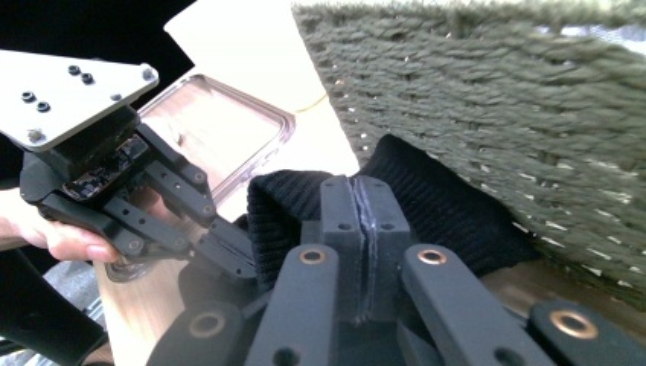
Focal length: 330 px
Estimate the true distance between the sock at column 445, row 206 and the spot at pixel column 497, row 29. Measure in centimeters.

7.2 cm

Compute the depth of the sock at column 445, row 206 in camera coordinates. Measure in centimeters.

13.9 cm

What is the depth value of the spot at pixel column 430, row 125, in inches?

5.6 in

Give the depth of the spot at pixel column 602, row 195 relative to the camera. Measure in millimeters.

102 mm

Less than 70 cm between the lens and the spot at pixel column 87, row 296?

nope

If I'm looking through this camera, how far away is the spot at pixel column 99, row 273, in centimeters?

27.5 cm

